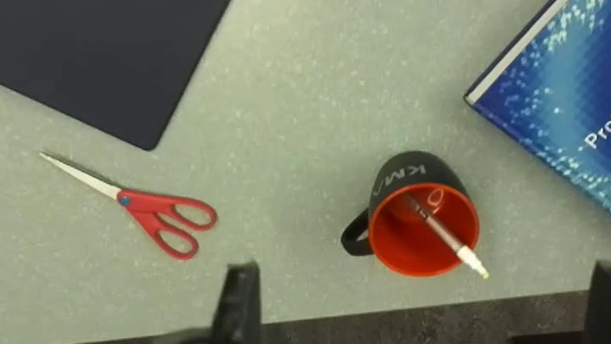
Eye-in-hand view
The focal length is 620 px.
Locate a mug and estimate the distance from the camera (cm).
<426, 168>, 51 centimeters
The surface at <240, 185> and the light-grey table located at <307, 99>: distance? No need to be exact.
11 centimeters.
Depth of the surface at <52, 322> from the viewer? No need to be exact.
67 centimeters.
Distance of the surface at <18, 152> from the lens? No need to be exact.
59 centimeters.
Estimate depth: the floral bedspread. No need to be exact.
I don't see the floral bedspread anywhere in the frame.
